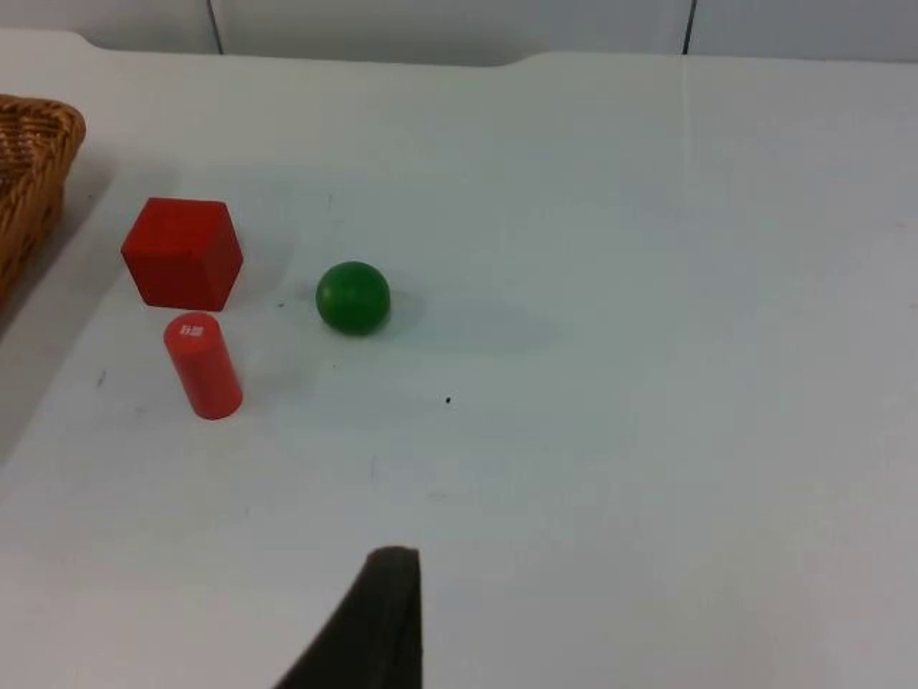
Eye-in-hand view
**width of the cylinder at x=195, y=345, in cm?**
It's about 2.7 centimetres across.

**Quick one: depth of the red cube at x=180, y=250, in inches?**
I'd say 19.9 inches.

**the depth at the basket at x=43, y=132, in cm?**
About 57.5 centimetres from the camera.

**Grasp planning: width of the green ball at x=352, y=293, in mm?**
Something like 42 millimetres.

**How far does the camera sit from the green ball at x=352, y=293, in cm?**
About 49.9 centimetres.

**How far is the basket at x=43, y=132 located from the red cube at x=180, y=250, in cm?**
About 15.5 centimetres apart.

